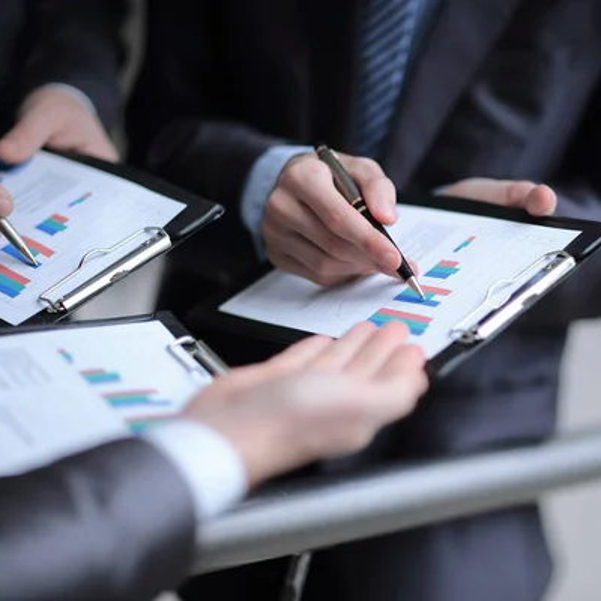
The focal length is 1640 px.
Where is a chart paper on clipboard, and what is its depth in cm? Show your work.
Pixel: (442, 277)
Endpoints: (220, 310), (577, 235)
Size in pixels = sqrt((577 - 220)^2 + (310 - 235)^2) = 365 px
Real size ≈ 27.3 cm
Depth = focal length * real size / size in pixels = 1640 * 27.3 / 365 = 122.7 cm
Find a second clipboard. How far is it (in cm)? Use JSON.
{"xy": [469, 323], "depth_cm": 114.0}
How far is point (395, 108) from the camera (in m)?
1.488
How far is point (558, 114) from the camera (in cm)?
148.1
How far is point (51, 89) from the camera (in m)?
1.499
